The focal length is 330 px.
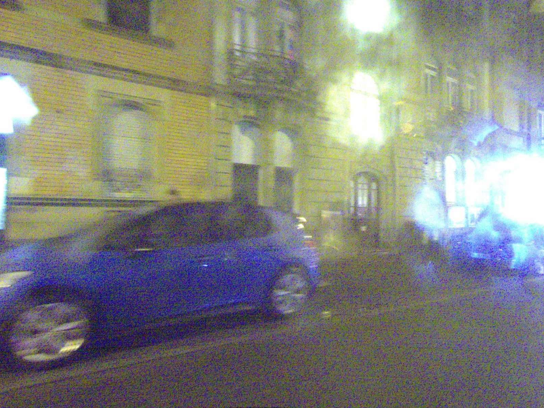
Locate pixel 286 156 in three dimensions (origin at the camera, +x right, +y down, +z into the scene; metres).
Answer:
(0.39, -1.29, 9.52)

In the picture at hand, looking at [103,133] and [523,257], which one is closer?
[103,133]

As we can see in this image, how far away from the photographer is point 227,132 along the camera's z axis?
8.20 metres

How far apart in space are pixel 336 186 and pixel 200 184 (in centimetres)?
425

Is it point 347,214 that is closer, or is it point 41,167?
point 41,167

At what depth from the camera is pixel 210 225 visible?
399 cm

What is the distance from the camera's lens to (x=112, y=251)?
3.33 metres

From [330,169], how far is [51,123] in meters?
7.03

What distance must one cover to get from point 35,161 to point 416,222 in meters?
10.6

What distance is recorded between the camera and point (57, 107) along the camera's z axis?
631cm

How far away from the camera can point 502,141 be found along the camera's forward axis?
51.5 feet

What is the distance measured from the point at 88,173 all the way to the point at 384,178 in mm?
9037

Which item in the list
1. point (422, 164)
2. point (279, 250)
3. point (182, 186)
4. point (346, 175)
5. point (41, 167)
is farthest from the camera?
point (346, 175)

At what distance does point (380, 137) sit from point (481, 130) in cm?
596

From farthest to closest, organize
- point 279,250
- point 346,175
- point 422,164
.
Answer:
1. point 346,175
2. point 422,164
3. point 279,250

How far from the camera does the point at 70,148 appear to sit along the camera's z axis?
6443 millimetres

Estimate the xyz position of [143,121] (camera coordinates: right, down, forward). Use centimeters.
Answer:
(-288, -177, 740)

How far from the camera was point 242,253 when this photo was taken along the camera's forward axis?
4.07 m

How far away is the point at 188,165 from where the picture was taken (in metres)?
7.71

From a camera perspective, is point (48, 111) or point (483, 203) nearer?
point (48, 111)

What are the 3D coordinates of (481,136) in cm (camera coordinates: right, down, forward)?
(851, -262, 1390)

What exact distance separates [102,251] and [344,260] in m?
7.33

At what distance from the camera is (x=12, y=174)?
5932mm
